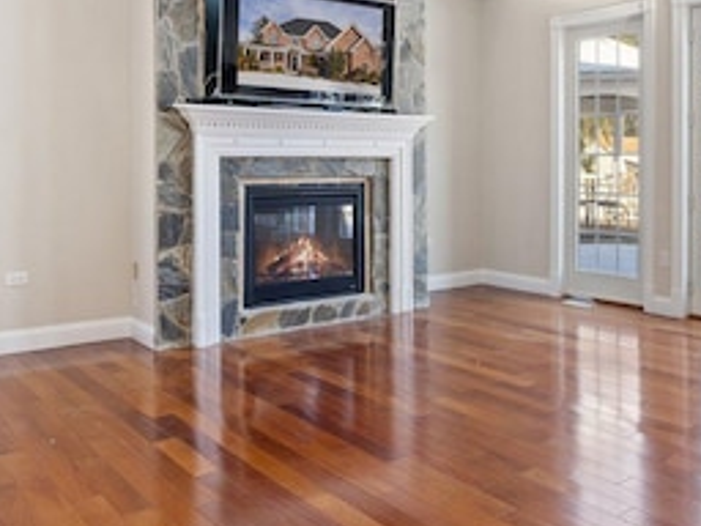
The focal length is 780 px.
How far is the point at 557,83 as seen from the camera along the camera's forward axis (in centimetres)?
648

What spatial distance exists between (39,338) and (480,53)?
4.36 m

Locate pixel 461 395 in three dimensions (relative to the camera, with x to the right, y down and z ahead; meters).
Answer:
(0.59, 0.66, 4.03)

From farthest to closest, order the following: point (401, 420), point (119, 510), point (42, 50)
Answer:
1. point (42, 50)
2. point (401, 420)
3. point (119, 510)

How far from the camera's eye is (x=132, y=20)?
5.54 metres

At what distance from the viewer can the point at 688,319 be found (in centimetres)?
553

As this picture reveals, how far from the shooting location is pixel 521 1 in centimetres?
676

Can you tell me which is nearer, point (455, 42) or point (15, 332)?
point (15, 332)

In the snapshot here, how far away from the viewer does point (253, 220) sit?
5.58m

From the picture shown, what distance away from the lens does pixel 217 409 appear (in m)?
4.07

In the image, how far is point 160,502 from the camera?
3.03 meters

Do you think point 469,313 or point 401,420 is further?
point 469,313

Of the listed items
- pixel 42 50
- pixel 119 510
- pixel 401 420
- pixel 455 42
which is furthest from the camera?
pixel 455 42

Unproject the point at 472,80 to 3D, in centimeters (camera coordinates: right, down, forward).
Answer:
(118, -174, 725)

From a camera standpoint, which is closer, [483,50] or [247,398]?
[247,398]

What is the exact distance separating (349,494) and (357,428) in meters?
0.71

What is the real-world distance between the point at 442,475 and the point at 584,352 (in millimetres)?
2045

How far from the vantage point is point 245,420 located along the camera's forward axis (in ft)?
12.7

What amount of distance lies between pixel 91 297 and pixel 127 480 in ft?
8.66

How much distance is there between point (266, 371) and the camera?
474 cm

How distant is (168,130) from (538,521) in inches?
142

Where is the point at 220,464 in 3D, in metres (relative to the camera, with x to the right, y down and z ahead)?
(-0.47, 0.77, 3.36)

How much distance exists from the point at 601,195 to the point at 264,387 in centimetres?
340
